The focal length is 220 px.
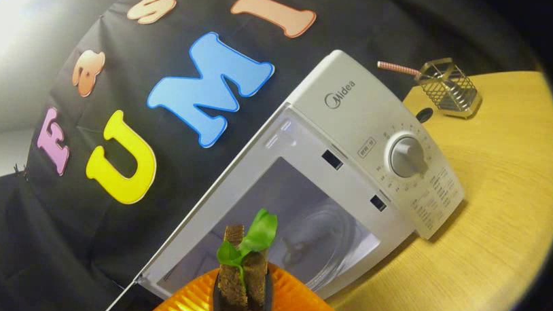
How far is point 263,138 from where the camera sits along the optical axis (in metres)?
0.207

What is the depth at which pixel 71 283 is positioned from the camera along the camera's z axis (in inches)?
18.97

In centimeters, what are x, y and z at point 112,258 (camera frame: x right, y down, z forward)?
(-72.1, 51.4, 68.8)

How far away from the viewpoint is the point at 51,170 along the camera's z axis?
0.671 meters

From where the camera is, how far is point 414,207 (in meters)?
0.194

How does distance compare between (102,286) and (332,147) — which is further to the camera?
(102,286)

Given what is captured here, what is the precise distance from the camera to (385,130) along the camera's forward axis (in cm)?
17.9

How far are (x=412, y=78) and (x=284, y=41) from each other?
1.409 ft

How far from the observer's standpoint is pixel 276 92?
62.6 centimetres

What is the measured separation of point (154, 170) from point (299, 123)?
629mm

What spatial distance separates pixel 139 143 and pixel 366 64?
31.02 inches

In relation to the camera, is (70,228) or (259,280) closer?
(259,280)

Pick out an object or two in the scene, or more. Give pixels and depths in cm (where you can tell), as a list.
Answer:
- white microwave (359,110): 17.6 cm
- orange fluted plate (183,310): 6.9 cm
- round knob (406,157): 17.8 cm
- wire mesh holder (448,89)
- green leaf (258,233)
- light wooden table (488,227)

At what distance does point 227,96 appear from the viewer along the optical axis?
62.9 cm

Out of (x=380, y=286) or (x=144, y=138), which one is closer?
(x=380, y=286)

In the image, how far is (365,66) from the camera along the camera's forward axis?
597 millimetres

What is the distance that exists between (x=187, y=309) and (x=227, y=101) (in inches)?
24.71

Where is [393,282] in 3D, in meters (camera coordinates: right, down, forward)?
(0.149, 0.164, 0.197)
